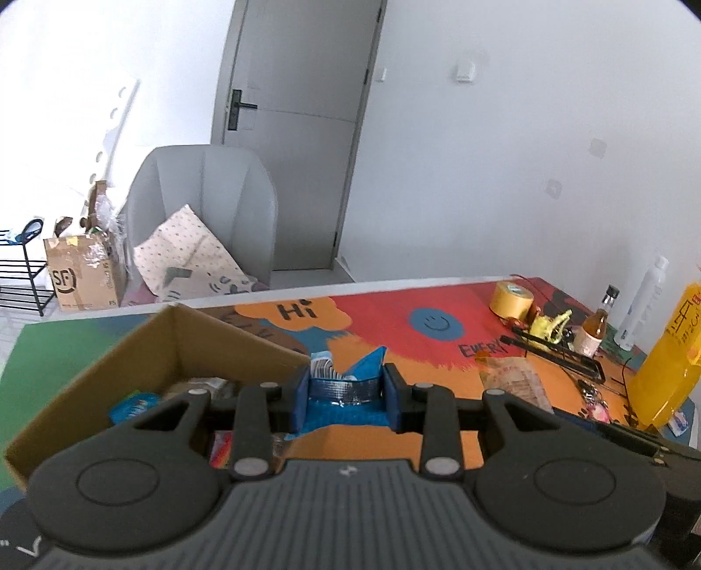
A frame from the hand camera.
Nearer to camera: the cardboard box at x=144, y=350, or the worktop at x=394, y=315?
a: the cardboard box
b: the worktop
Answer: a
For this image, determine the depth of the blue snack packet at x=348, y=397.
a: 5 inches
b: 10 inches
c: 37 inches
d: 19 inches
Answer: a
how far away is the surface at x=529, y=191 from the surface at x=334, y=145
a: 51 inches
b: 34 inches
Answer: a
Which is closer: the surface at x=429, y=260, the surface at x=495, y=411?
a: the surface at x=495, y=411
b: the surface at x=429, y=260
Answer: a
